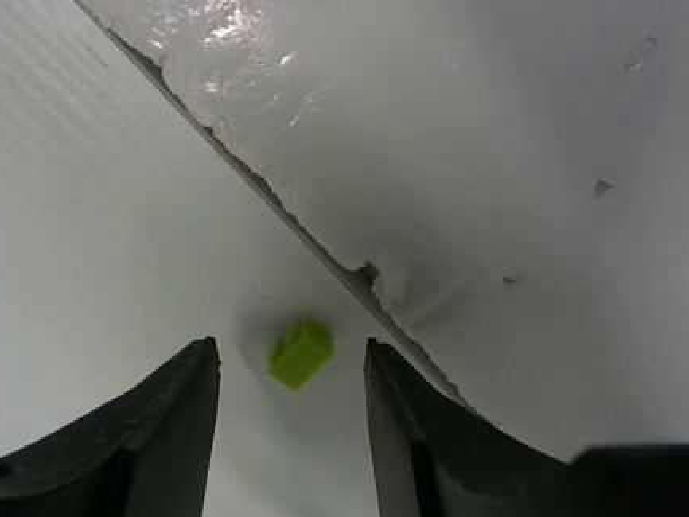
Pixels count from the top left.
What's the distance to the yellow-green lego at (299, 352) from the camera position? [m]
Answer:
0.158
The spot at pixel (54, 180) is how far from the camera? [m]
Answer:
0.145
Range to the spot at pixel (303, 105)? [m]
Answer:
0.133
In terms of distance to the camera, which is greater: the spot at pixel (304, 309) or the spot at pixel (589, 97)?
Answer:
spot at pixel (304, 309)
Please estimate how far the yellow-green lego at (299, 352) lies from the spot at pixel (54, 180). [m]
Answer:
0.073
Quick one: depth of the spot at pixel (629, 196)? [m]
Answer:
0.140
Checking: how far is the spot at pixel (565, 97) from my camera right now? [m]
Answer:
0.131
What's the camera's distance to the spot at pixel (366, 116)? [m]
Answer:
0.134
